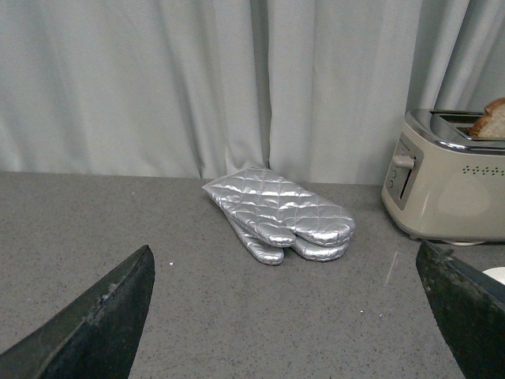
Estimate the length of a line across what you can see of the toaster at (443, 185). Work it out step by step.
True span ≈ 22.5 cm
Opposite edges: (443, 110), (443, 240)
Span in pixels = 240 - 110 = 130 px
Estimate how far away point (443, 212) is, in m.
0.489
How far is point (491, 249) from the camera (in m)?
0.528
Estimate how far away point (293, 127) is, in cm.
61.5
